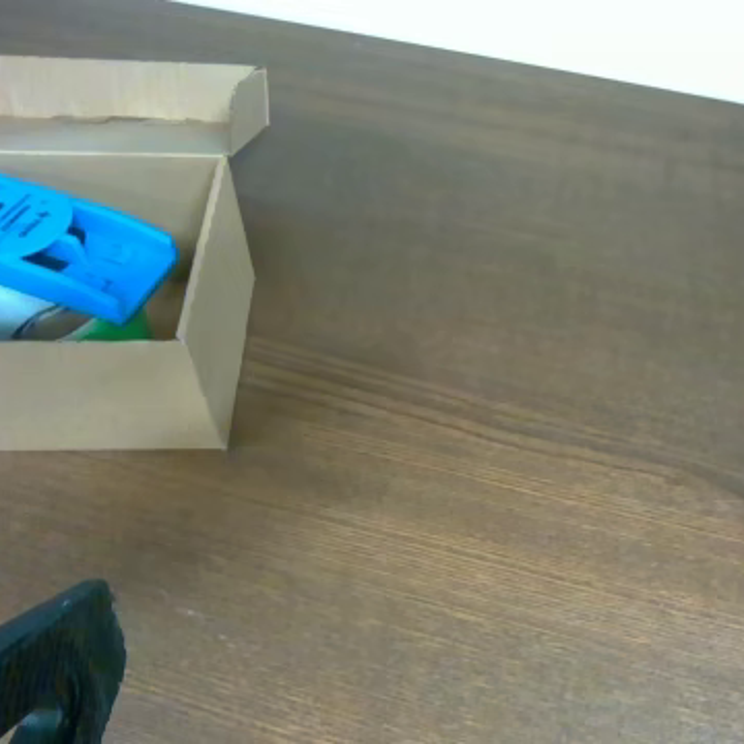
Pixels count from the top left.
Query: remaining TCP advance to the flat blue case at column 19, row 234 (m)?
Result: Approximately 0.254 meters.
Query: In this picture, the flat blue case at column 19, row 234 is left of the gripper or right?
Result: Looks like left.
